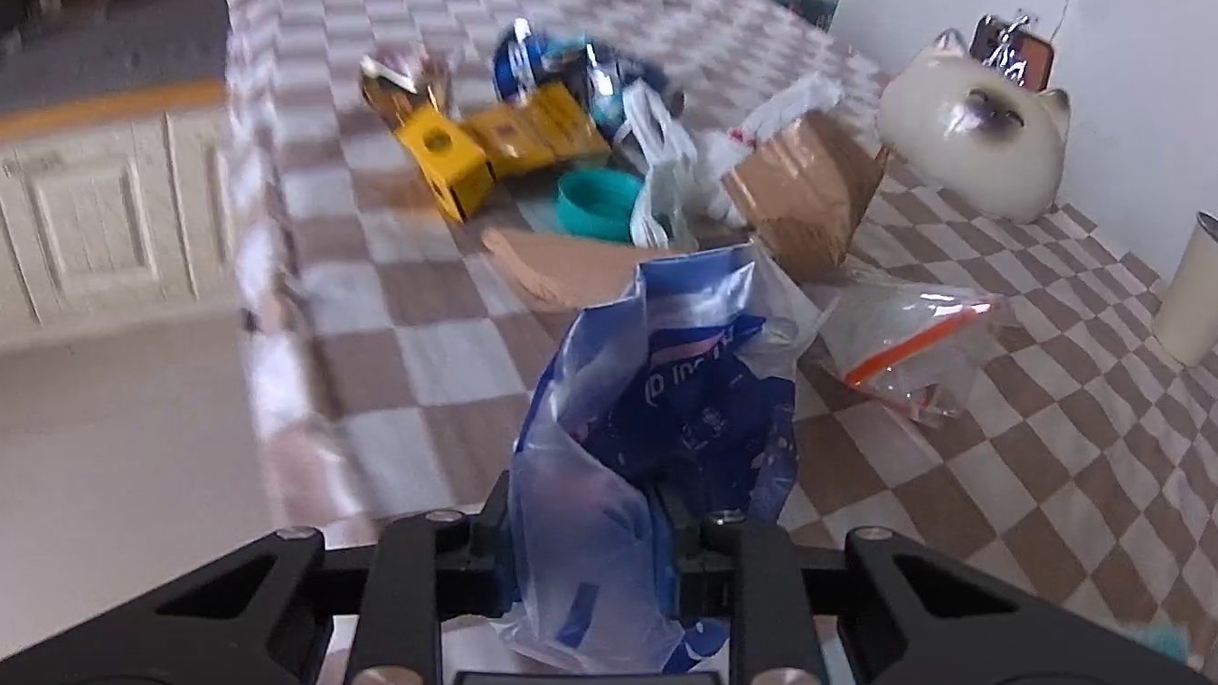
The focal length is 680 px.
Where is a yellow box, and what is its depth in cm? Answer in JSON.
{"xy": [449, 158], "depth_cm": 28.8}
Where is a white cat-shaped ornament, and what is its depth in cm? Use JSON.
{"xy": [967, 129], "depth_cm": 45.1}
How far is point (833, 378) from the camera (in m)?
0.269
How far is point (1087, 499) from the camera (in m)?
0.241
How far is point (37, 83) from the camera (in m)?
0.779
